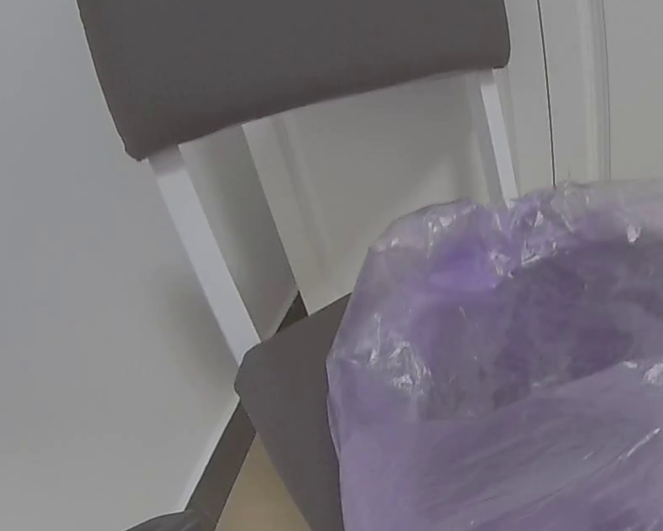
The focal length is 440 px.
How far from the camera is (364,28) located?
337 millimetres

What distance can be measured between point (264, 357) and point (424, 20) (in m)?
0.323

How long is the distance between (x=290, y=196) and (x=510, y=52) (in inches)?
13.42

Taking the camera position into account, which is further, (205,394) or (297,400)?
(205,394)

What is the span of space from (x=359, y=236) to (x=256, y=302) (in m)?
0.424

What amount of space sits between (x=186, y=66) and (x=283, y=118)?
0.969ft

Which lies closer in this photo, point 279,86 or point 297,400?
point 297,400

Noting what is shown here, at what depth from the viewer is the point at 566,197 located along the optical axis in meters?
0.300

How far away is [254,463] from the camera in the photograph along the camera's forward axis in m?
0.809

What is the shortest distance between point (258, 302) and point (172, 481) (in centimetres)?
43.9

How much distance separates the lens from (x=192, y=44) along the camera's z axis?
28.3cm

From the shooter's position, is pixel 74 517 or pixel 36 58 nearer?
pixel 74 517

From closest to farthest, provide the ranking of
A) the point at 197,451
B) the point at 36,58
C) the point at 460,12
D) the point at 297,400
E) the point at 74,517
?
the point at 297,400
the point at 460,12
the point at 74,517
the point at 36,58
the point at 197,451

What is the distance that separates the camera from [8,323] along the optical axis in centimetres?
44.9

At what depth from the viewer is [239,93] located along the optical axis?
1.001ft

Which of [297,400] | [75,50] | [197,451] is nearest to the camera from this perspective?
[297,400]

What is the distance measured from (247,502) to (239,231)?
54.0 centimetres

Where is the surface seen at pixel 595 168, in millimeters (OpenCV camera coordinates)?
(333, -132, 491)

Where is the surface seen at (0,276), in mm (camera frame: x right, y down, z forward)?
(-386, 5, 449)

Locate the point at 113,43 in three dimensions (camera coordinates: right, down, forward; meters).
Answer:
(-0.147, -0.148, 0.264)

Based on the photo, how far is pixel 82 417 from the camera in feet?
1.696

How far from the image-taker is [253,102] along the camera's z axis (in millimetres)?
314

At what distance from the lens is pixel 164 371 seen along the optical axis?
2.227 ft
